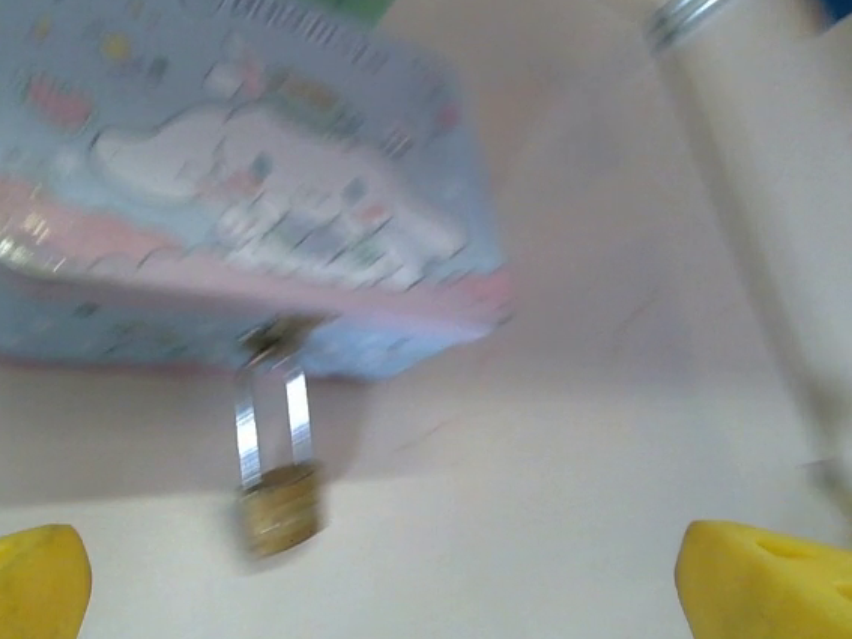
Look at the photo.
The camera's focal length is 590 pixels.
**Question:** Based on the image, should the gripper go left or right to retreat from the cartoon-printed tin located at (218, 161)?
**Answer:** right

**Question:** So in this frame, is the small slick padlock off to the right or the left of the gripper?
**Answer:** left

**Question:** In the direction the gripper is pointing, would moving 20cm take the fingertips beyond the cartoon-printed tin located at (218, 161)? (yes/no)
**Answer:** yes

